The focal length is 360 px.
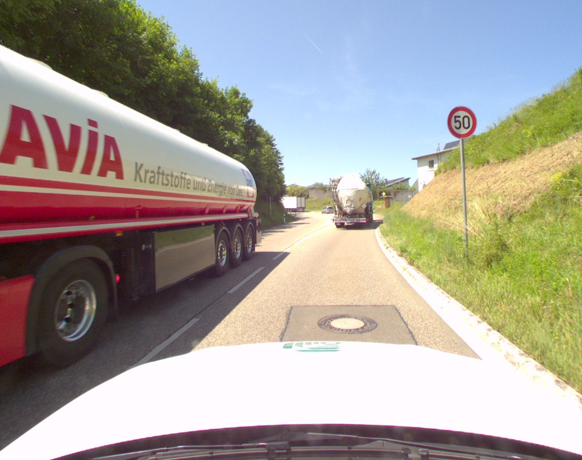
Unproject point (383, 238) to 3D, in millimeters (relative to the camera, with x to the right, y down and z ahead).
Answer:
(3945, 345, 15048)

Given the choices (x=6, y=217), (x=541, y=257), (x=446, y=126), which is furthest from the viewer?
(x=446, y=126)

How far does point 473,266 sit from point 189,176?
525 centimetres

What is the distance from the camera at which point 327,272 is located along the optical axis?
8486 millimetres

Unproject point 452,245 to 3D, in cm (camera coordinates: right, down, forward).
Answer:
(341, 32, 744)

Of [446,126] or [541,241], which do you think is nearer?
[541,241]

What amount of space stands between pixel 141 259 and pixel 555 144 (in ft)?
39.9

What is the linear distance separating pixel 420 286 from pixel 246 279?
3.58 m

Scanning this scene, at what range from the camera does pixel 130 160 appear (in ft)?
15.8

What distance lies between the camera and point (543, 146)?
11607 mm

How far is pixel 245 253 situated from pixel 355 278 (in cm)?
392

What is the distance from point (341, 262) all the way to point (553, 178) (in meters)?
5.24

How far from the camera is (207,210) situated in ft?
26.9

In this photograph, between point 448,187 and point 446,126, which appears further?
point 448,187

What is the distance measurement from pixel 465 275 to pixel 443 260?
203 centimetres

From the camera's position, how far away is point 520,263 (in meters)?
5.31

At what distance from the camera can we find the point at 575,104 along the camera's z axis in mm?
10706

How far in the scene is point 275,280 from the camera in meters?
7.75

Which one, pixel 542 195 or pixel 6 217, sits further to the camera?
pixel 542 195

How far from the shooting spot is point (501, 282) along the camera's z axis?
15.2 ft

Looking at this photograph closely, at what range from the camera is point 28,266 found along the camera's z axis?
4.27m

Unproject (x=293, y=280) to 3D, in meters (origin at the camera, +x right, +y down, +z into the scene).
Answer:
(0.08, 1.03, 7.67)

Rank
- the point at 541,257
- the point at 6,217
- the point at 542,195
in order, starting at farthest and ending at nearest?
1. the point at 542,195
2. the point at 541,257
3. the point at 6,217
